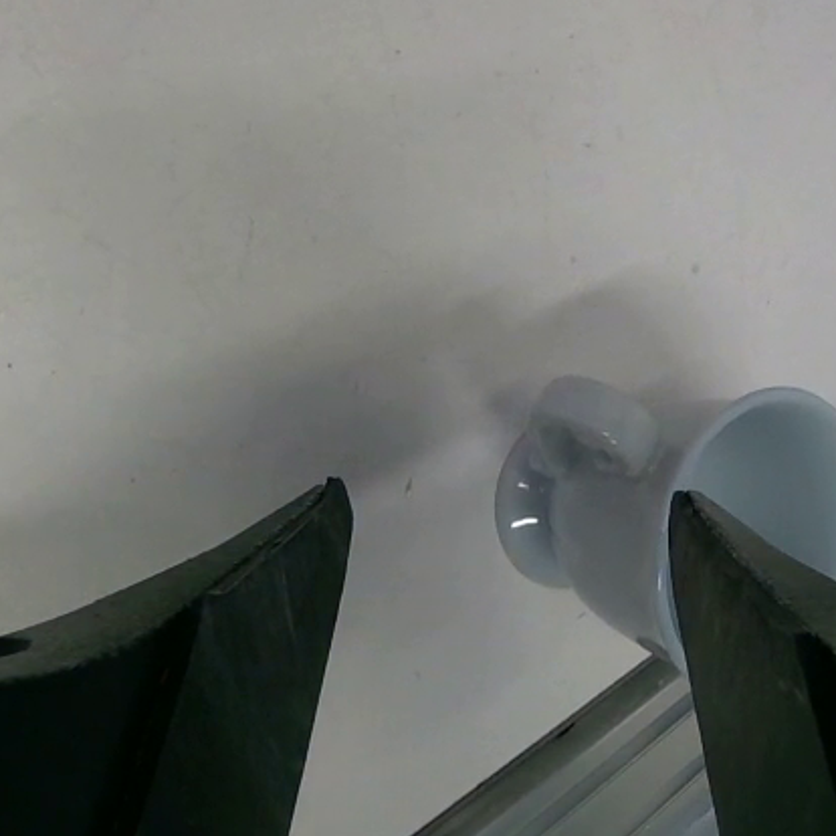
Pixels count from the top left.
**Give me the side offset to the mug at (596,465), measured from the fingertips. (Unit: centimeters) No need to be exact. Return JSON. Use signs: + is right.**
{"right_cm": 2}

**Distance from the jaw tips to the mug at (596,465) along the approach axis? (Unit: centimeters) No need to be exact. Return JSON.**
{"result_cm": 4}

